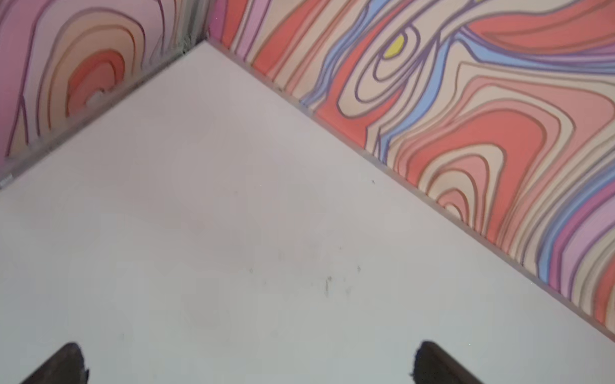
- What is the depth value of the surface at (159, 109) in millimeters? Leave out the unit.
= 391
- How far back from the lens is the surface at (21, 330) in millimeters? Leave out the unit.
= 231
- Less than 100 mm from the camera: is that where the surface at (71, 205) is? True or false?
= False
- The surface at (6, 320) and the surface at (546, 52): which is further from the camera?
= surface at (546, 52)
